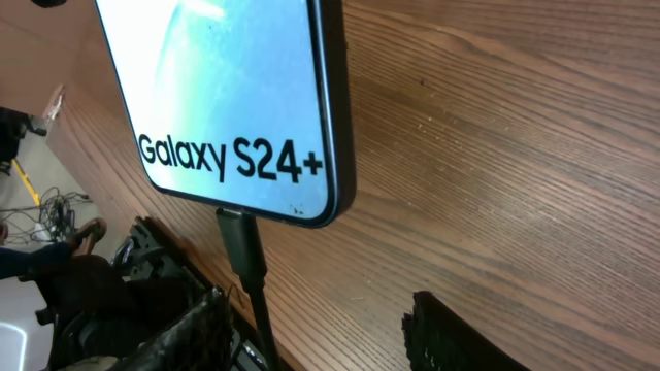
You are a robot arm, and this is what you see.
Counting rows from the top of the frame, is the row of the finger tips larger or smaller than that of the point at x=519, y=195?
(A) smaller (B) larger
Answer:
B
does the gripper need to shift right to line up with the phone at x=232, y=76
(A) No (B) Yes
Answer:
A
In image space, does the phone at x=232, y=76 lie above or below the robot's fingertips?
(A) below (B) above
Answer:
B
